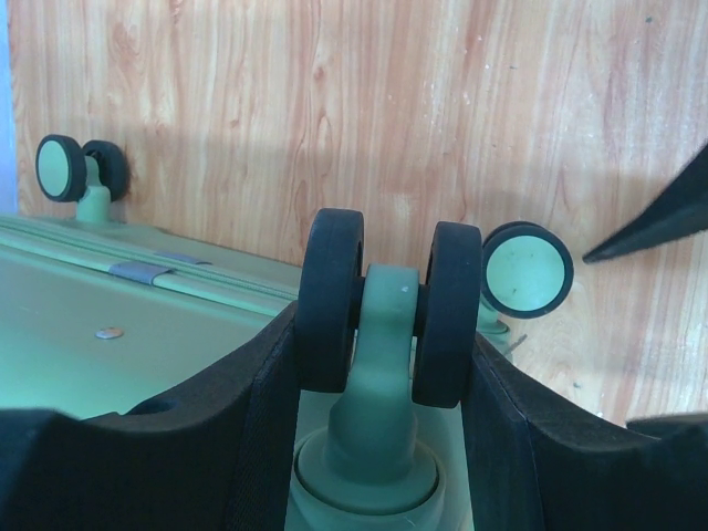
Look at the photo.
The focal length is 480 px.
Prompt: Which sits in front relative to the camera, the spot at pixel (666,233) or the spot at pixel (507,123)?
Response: The spot at pixel (666,233)

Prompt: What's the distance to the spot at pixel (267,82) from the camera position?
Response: Approximately 37.6 cm

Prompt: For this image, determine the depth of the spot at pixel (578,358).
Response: Approximately 31.1 cm

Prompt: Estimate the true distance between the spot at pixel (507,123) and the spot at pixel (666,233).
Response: Approximately 16.1 cm

